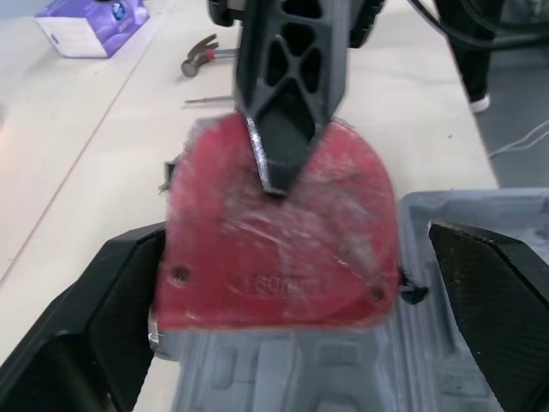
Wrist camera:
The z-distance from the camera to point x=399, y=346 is 184mm.
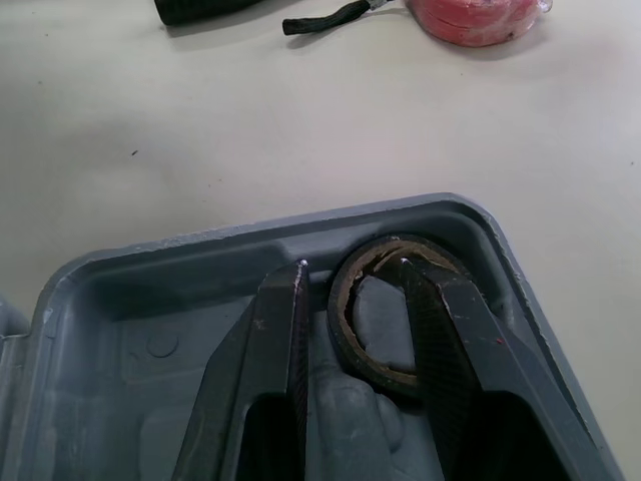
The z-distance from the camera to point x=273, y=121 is 153mm.
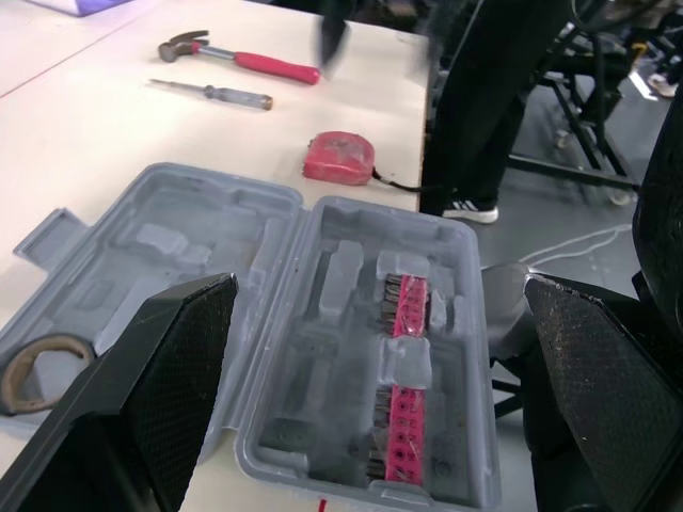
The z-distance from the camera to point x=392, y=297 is 268mm.
